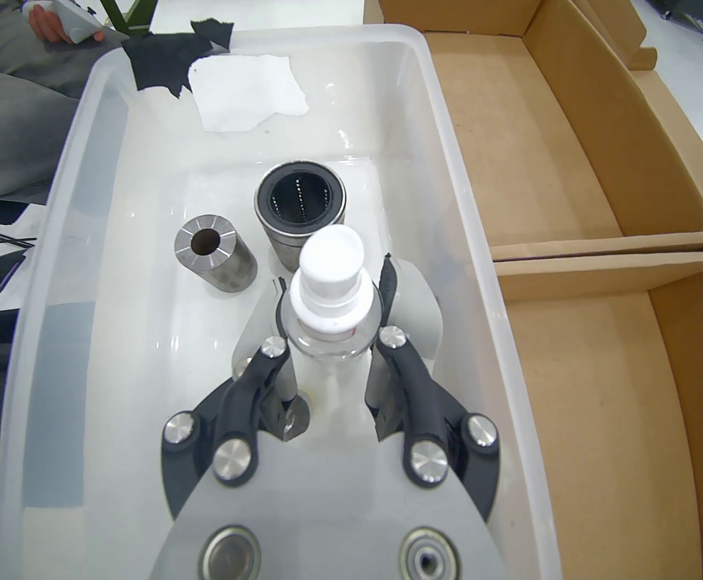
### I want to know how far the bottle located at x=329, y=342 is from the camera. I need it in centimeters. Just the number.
9.7

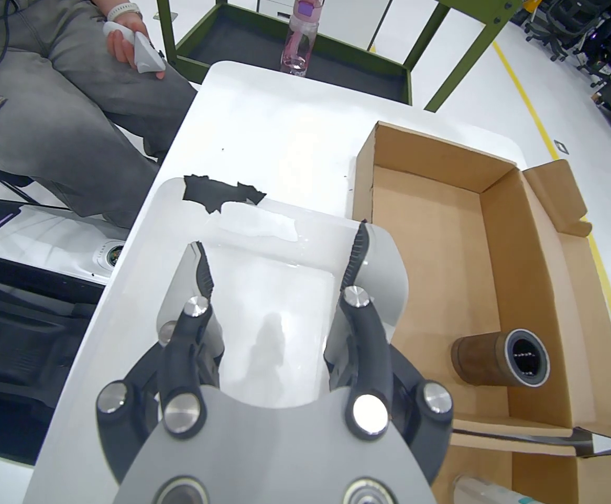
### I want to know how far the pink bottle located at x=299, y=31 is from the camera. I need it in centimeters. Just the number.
59.0

